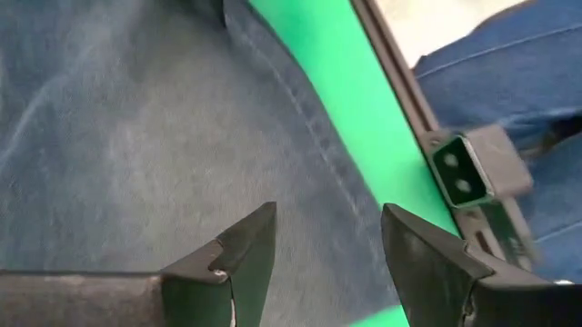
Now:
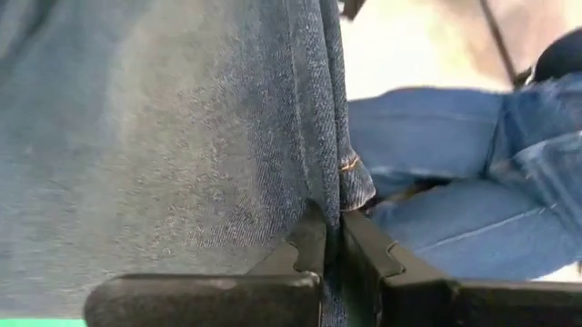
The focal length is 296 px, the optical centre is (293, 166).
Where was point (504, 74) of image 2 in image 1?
out of view
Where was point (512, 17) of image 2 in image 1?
out of view
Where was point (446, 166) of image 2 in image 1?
out of view
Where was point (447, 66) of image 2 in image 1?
out of view
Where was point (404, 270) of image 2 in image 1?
on the gripper
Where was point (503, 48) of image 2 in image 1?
out of view
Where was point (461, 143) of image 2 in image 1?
out of view
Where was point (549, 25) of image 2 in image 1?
out of view
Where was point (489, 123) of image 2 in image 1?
out of view
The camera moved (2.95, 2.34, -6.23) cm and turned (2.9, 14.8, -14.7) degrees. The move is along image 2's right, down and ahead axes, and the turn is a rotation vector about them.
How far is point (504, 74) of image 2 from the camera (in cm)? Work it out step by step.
Match in image 1: out of view, so can't triangulate
Depth ≈ 181.1 cm
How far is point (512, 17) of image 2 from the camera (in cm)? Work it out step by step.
Match in image 1: out of view, so can't triangulate
Depth ≈ 202.8 cm
